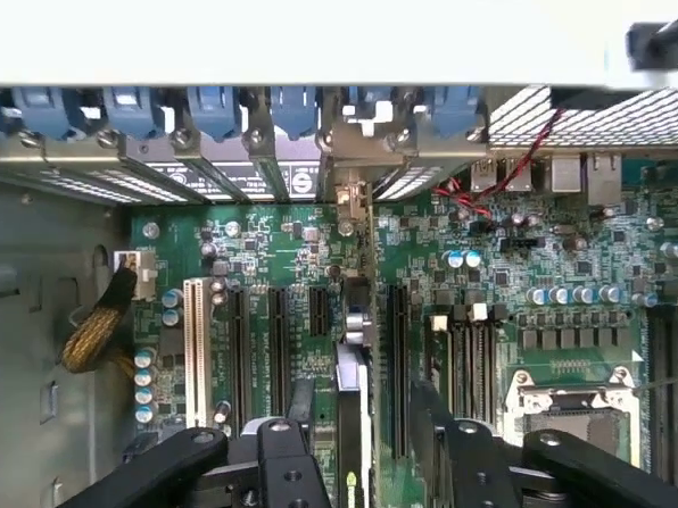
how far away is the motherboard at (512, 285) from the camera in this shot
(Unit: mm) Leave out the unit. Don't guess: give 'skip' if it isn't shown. 240
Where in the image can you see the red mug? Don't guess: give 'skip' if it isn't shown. skip
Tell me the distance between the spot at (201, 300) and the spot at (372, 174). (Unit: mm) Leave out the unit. 114
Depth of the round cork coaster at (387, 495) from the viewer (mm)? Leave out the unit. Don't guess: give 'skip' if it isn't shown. skip
